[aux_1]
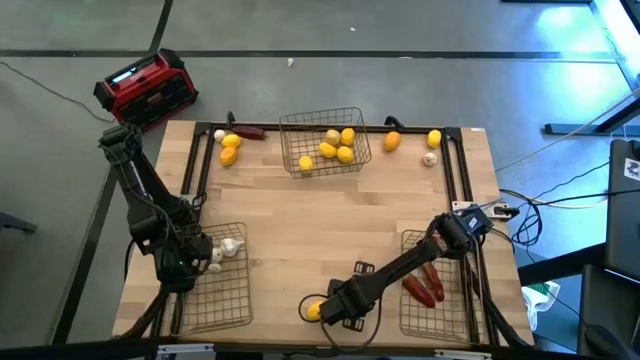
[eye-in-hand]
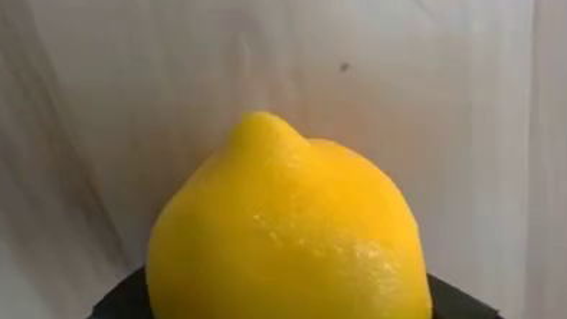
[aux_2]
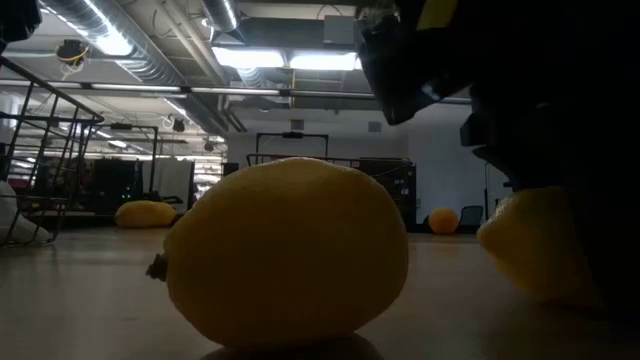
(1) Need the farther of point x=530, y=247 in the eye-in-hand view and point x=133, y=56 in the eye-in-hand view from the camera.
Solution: Farther: point x=530, y=247 in the eye-in-hand view
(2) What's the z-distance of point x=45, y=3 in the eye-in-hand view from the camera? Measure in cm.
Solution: Looks like 8.2 cm.
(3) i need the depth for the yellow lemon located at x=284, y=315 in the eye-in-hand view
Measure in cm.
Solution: Estimated at 6.5 cm.
